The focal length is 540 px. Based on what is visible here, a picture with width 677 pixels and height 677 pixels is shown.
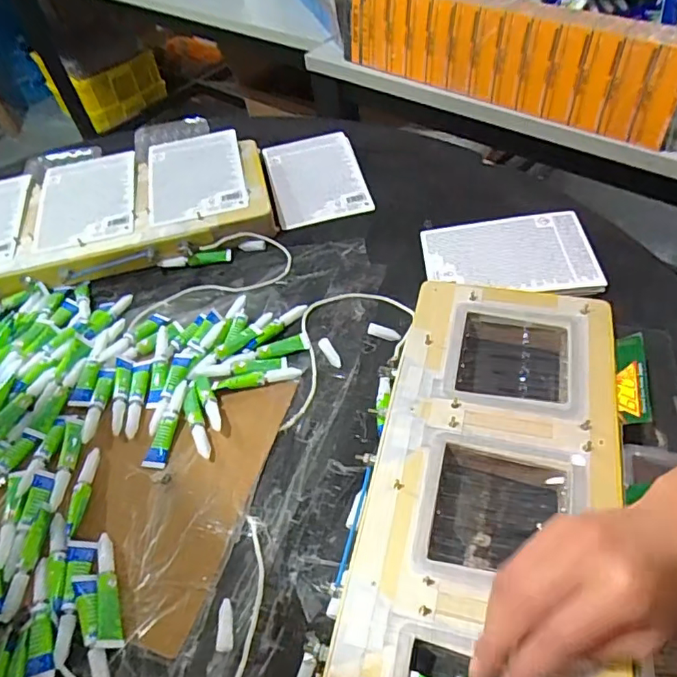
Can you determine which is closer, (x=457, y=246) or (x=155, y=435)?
(x=155, y=435)

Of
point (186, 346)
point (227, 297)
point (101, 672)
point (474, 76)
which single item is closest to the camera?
point (101, 672)

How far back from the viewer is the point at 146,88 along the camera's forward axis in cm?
232.9

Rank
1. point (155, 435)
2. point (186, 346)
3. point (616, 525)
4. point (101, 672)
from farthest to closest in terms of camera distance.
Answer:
point (186, 346) → point (155, 435) → point (101, 672) → point (616, 525)

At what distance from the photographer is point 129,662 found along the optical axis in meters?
0.363

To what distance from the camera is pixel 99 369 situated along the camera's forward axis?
508 millimetres

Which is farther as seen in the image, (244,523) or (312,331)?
(312,331)

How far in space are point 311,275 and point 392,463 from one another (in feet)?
0.847

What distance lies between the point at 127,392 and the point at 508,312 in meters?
0.353

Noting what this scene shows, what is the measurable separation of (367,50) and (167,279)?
535mm

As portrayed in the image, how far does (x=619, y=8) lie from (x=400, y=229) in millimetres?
441

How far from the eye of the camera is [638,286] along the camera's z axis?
52.7 cm

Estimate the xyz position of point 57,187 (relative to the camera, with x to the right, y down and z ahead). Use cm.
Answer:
(-35.0, -18.8, 66.8)

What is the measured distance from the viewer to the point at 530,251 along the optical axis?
1.835 ft

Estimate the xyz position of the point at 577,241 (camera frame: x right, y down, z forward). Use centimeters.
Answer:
(25.0, -10.2, 56.3)

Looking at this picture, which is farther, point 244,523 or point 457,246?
point 457,246

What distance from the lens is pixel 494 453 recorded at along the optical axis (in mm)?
400

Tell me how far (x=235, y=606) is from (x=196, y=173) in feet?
1.625

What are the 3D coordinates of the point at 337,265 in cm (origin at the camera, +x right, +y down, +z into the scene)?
(-0.1, -8.0, 59.1)

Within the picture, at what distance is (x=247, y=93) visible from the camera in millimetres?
1686

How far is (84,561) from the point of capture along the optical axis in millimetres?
399

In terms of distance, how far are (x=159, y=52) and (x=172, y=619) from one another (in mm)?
2655

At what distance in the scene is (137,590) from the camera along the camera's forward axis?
0.390 meters
